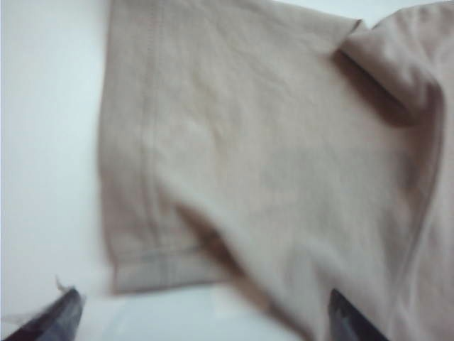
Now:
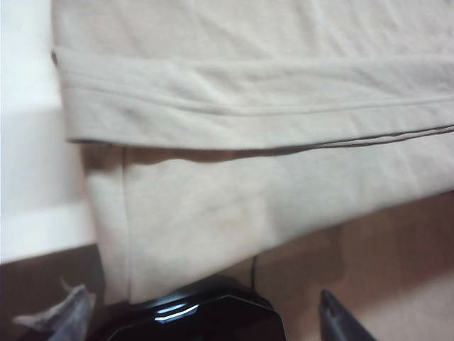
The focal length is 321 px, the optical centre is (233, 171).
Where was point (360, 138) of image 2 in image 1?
out of view
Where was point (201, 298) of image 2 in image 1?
out of view
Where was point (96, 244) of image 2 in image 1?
out of view
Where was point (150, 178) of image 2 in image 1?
out of view
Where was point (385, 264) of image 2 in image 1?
out of view
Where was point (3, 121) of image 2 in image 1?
out of view
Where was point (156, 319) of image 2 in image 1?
out of view
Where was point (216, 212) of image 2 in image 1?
out of view
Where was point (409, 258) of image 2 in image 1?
out of view
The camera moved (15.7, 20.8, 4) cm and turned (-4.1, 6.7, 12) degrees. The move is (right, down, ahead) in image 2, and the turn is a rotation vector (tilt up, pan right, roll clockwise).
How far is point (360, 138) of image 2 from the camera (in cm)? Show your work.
Same point in image 1: out of view, so can't triangulate
Estimated depth ≈ 21.3 cm
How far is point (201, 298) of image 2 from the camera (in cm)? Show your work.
Same point in image 1: out of view, so can't triangulate
Estimated depth ≈ 83.6 cm
